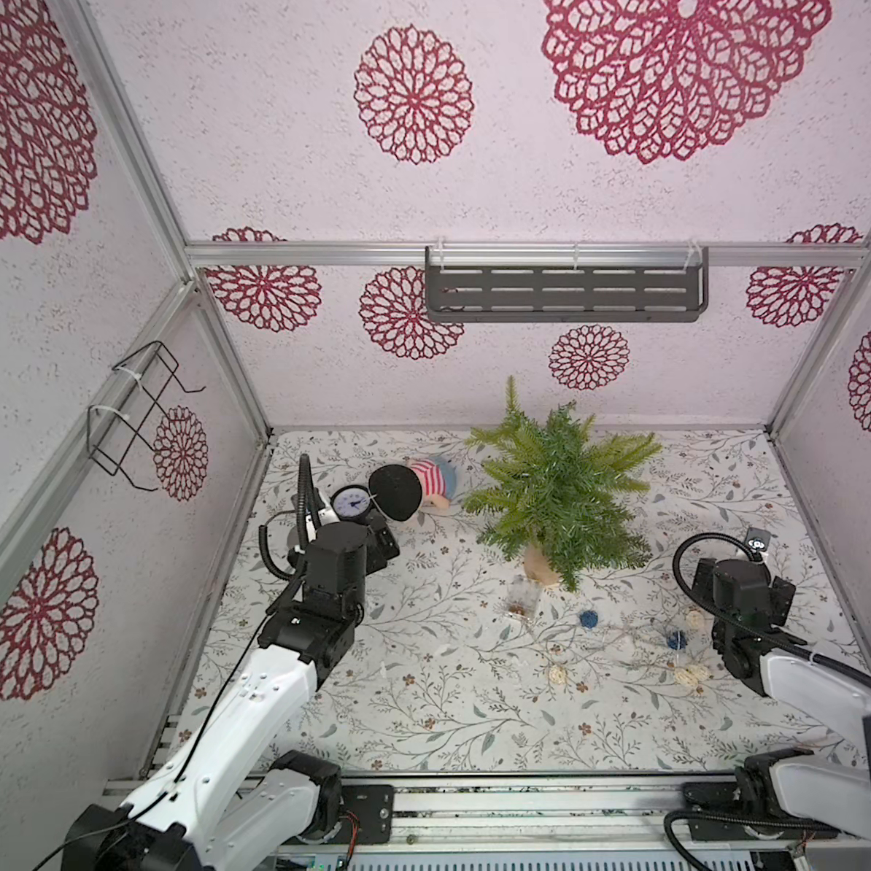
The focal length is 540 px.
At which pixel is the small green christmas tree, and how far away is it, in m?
(560, 491), 0.758 m
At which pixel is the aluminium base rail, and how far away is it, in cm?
(455, 822), 75.9 cm
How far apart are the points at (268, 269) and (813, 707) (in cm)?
105.6
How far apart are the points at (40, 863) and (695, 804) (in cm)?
73.6
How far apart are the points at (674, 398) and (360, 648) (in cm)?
85.0
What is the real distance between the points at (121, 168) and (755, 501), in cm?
124.6
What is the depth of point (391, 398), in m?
1.213
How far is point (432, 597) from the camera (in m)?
0.977
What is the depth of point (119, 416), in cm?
75.5
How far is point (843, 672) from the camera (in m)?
0.549
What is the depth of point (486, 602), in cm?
96.8
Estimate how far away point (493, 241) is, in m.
0.942
